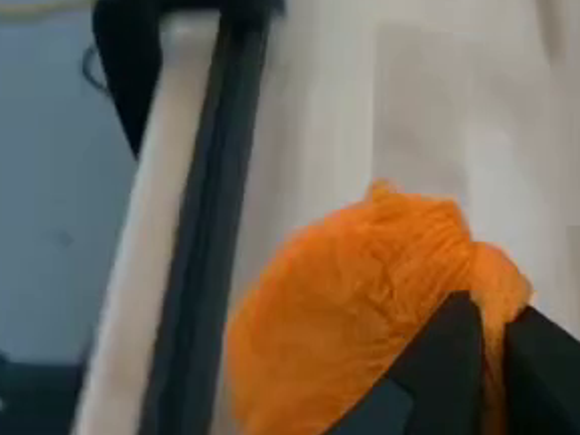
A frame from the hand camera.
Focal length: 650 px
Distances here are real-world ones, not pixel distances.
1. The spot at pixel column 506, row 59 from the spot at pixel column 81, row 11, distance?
131.8 centimeters.
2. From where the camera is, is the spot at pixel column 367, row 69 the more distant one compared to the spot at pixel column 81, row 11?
No.
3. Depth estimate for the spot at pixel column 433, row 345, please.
8.2 centimeters.
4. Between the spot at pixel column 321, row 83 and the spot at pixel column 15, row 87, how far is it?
120.1 centimeters.
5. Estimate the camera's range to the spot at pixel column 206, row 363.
23.1 centimeters.
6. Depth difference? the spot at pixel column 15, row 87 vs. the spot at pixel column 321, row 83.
106.4 centimeters.
